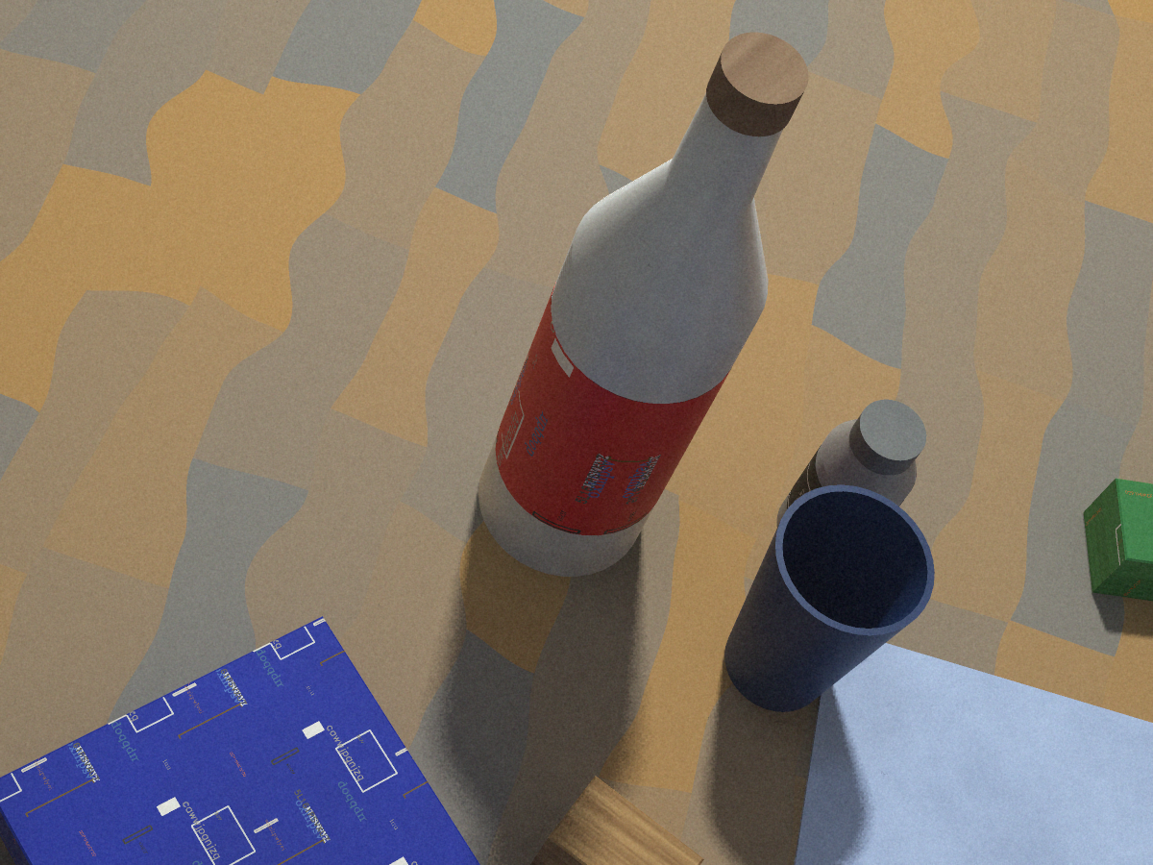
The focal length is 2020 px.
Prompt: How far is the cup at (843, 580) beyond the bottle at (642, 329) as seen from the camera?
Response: Around 0.134 meters.

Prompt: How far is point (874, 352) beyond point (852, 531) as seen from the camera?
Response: Around 0.152 meters.

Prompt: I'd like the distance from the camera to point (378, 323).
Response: Around 0.935 meters.

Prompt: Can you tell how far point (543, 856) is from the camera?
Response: Around 0.798 meters.

